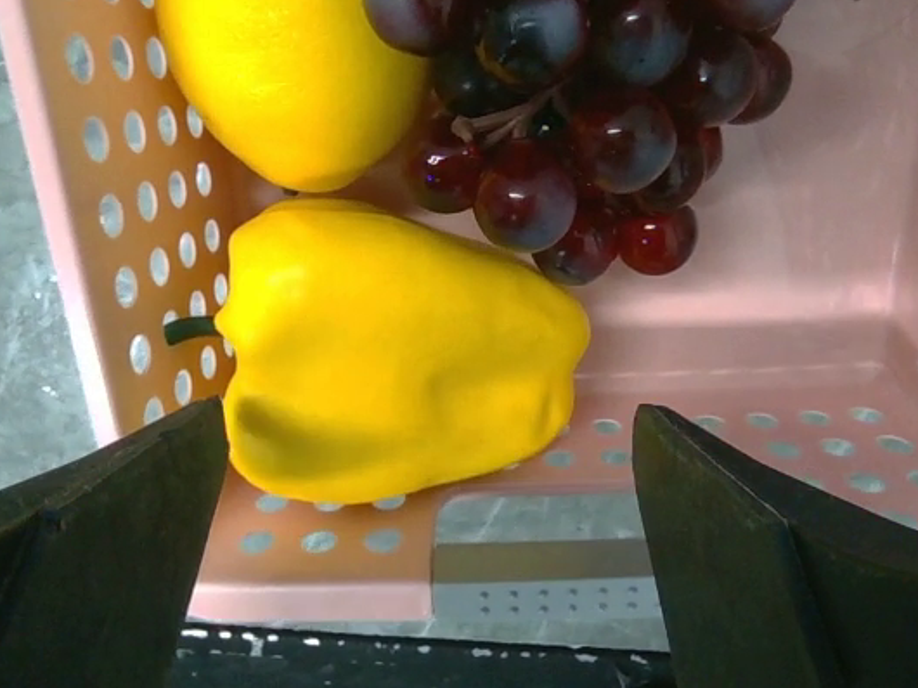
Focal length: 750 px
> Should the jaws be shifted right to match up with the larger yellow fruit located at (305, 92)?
no
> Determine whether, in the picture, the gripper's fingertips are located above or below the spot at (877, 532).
above
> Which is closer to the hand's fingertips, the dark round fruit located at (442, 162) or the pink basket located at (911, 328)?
dark round fruit
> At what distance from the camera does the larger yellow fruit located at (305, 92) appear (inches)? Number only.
6.0
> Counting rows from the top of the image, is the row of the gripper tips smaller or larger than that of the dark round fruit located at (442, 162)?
larger
